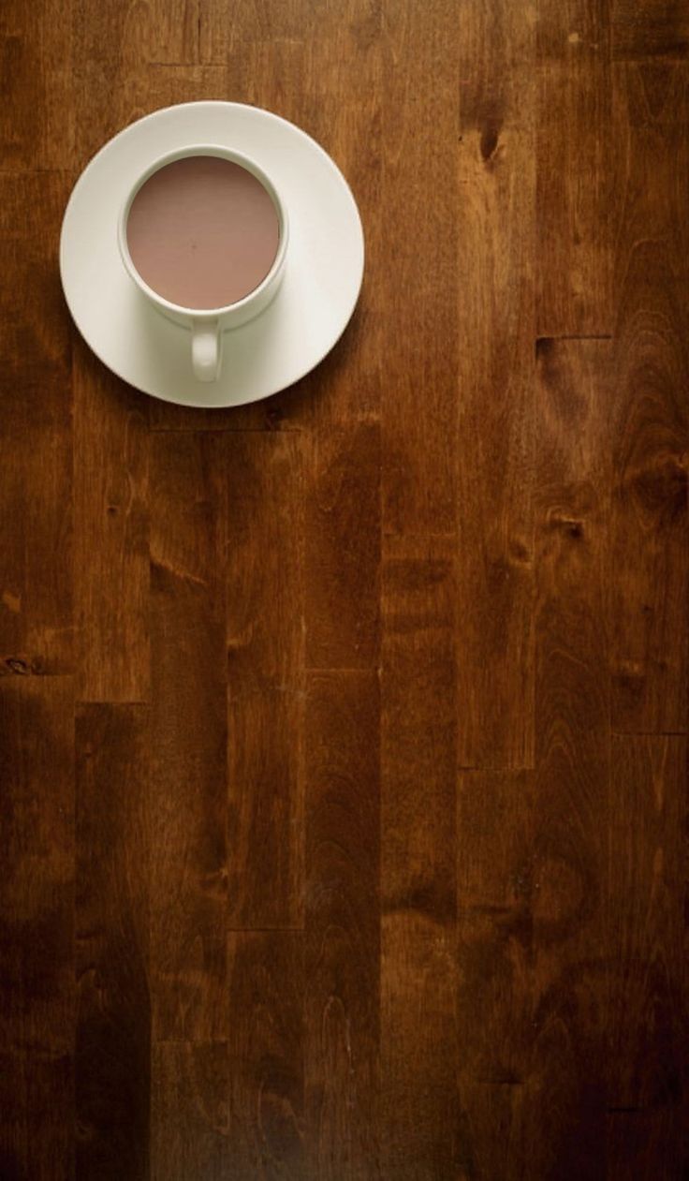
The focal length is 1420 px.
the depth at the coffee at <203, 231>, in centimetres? 68.8 centimetres
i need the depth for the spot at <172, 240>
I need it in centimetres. 68.8 centimetres
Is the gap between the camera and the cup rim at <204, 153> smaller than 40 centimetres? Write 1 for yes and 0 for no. 0
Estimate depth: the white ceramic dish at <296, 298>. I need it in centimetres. 72.7 centimetres
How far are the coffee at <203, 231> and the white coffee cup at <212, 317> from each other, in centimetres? 4.2 centimetres
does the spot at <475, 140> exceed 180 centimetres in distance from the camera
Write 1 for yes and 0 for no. 0
